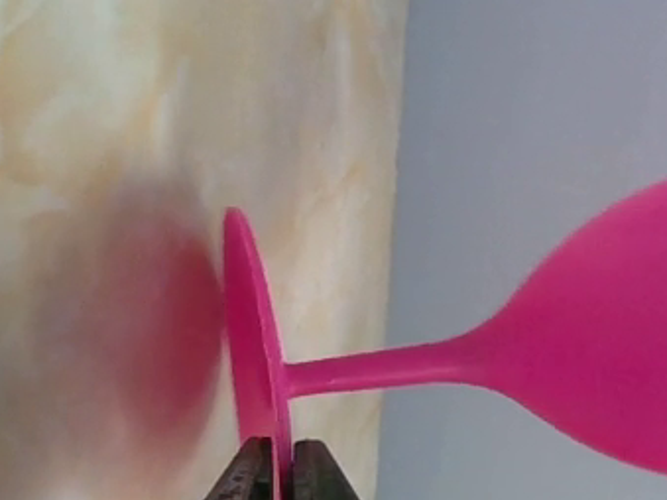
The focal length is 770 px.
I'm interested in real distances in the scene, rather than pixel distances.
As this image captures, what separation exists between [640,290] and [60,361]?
0.119 m

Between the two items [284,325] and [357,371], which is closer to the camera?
[357,371]

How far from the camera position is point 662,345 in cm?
16.2

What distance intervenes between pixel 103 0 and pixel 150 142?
0.029m

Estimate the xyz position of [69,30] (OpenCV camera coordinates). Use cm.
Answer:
(-4.3, -3.5, 12.8)

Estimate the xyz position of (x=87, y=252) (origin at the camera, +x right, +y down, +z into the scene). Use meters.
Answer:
(-0.045, 0.001, 0.139)

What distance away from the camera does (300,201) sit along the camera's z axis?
236mm

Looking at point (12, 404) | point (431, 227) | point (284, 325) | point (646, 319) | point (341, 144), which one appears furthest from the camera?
point (431, 227)

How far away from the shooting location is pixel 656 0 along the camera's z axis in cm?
33.4

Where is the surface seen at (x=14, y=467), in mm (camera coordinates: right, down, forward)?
(-54, 37, 126)

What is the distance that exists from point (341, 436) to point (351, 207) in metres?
0.098

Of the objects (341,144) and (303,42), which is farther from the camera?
(341,144)

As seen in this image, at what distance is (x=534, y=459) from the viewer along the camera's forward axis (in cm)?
41.0

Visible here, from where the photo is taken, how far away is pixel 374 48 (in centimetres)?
28.4

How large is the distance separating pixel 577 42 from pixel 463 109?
0.056 meters

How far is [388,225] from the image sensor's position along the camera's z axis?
1.114 feet

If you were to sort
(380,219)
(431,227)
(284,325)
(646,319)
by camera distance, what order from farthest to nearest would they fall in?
(431,227)
(380,219)
(284,325)
(646,319)

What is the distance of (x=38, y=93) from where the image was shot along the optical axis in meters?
0.123

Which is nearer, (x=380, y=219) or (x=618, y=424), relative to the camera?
(x=618, y=424)

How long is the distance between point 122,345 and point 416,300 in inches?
10.42

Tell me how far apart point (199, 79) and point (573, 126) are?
23.2 cm

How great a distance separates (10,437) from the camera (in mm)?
124

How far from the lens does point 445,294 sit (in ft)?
1.309
